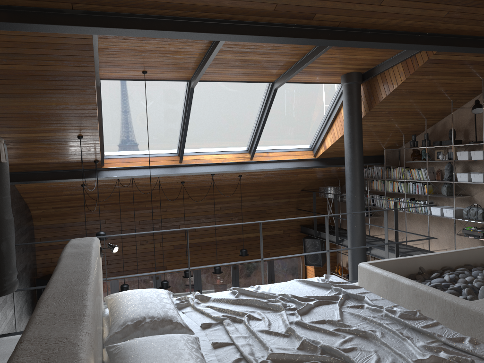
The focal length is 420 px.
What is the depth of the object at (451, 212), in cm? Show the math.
Edge pixels: (443, 211), (462, 213)
Real span ≈ 32.2 cm
Span in pixels = √((462 - 443)² + (213 - 211)²) = 19 px
Distance = focal length × real span / span in pixels = 420 × 32.2 / 19 = 711.8 cm
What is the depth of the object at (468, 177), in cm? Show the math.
Edge pixels: (457, 177), (483, 177)
Real span ≈ 41.3 cm
Span in pixels = 483 - 457 = 26 px
Distance = focal length × real span / span in pixels = 420 × 41.3 / 26 = 667.2 cm
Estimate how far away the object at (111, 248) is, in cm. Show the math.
Edge pixels: (100, 252), (118, 247)
Real span ≈ 14.4 cm
Span in pixels = √((118 - 100)² + (252 - 247)²) = 19 px
Distance = focal length × real span / span in pixels = 420 × 14.4 / 19 = 318.3 cm
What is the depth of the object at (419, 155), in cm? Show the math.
Edge pixels: (412, 152), (425, 152)
Real span ≈ 23.3 cm
Span in pixels = 425 - 412 = 13 px
Distance = focal length × real span / span in pixels = 420 × 23.3 / 13 = 752.8 cm
